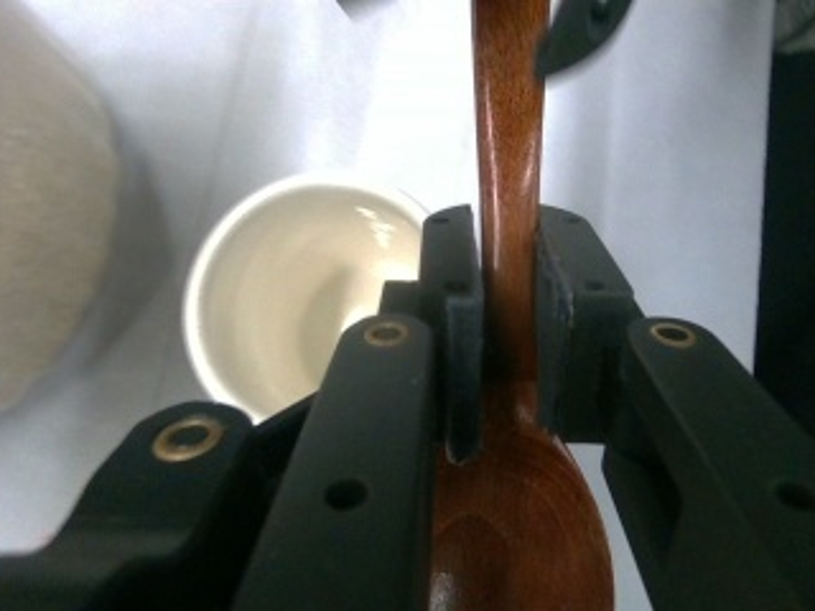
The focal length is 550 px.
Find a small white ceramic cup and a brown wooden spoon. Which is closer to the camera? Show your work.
Small white ceramic cup: at (283, 288), depth: about 15.9 cm
Brown wooden spoon: at (508, 192), depth: about 9.6 cm
Depths: 9.6 < 15.9
Answer: brown wooden spoon
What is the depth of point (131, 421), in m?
0.189
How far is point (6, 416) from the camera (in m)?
0.191
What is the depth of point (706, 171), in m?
0.199
